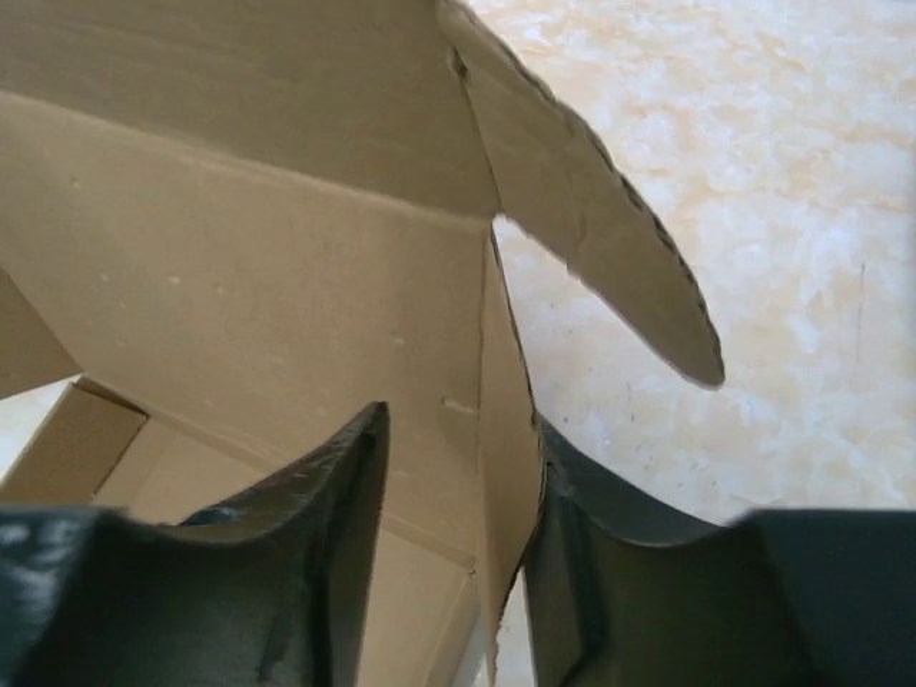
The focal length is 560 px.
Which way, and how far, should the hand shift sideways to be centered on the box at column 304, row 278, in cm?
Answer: Maybe 4.1cm left.
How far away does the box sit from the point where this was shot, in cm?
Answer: I'd estimate 16.4cm.
